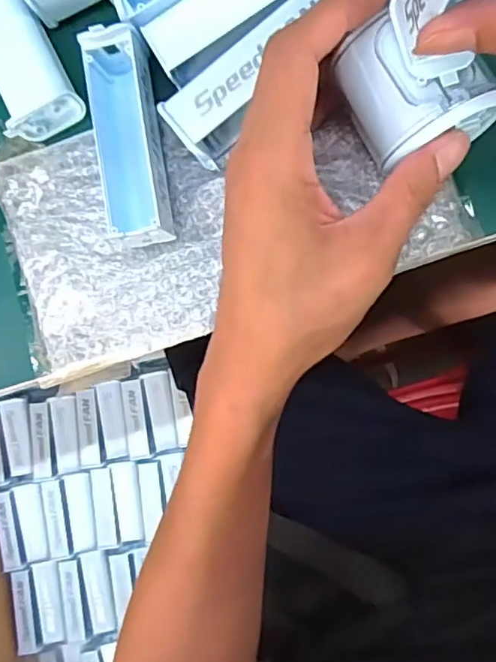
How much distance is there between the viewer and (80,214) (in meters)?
0.304

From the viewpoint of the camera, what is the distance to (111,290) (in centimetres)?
30.1

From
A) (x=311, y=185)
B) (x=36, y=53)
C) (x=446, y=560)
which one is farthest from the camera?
(x=446, y=560)

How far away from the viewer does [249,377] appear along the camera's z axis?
0.241 metres

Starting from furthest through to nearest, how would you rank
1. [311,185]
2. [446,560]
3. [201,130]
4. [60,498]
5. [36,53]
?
[60,498] → [446,560] → [36,53] → [201,130] → [311,185]

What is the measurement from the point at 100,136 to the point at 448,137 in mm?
170

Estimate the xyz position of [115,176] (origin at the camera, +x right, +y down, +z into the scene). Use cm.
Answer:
(-6.8, -8.0, 29.7)

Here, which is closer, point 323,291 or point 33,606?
point 323,291

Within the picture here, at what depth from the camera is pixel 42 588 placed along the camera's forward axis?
789 mm

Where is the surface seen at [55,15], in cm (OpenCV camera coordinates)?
(-10.0, -16.4, 29.5)

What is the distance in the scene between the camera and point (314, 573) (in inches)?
16.63

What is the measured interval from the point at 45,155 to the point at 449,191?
0.210 meters

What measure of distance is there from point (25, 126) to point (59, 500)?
60.1 cm

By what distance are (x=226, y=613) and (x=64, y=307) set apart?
0.578 feet

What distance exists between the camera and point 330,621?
1.336 feet

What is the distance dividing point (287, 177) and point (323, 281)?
0.137 feet

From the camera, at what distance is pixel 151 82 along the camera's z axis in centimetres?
28.8

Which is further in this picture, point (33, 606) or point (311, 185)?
point (33, 606)

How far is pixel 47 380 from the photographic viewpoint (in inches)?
12.21

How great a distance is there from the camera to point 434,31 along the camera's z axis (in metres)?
0.178

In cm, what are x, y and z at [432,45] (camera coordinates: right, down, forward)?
(6.0, -9.3, 18.1)

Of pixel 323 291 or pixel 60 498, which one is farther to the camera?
pixel 60 498

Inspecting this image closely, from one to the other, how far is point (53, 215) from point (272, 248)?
14.5cm
